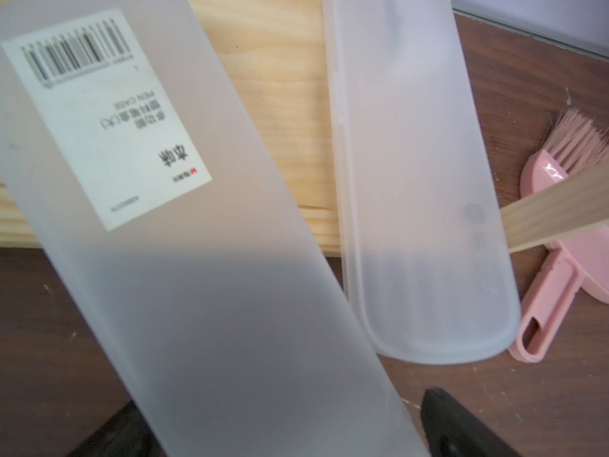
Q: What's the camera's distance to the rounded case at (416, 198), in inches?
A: 5
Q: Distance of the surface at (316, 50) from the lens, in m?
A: 0.15
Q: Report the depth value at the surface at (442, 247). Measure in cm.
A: 12
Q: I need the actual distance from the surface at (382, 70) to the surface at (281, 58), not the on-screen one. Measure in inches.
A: 2
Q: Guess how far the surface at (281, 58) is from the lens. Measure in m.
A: 0.14
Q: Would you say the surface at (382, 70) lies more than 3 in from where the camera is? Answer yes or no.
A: yes
